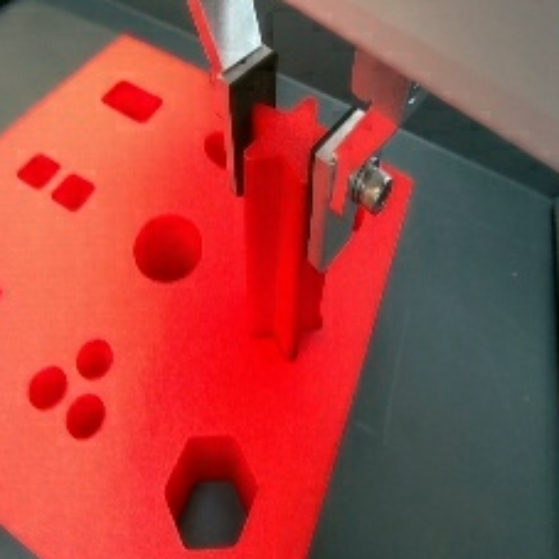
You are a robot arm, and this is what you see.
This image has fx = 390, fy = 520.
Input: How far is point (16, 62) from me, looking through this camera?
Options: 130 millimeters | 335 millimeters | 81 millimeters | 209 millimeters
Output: 335 millimeters
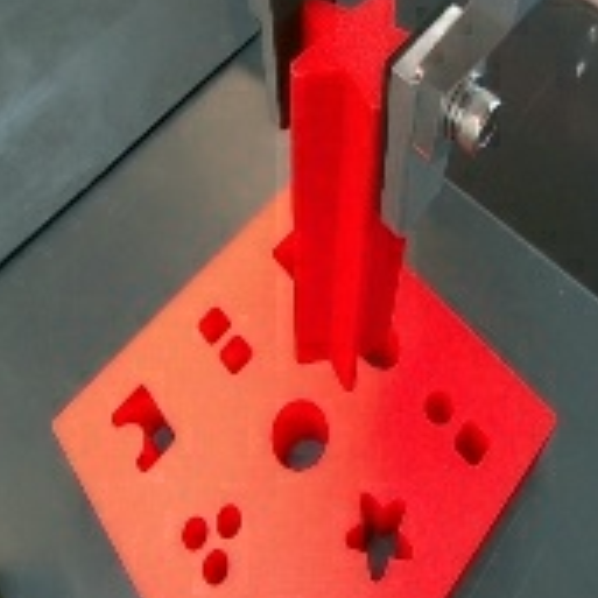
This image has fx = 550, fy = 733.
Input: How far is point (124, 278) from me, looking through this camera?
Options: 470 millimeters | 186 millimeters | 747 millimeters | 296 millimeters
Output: 470 millimeters
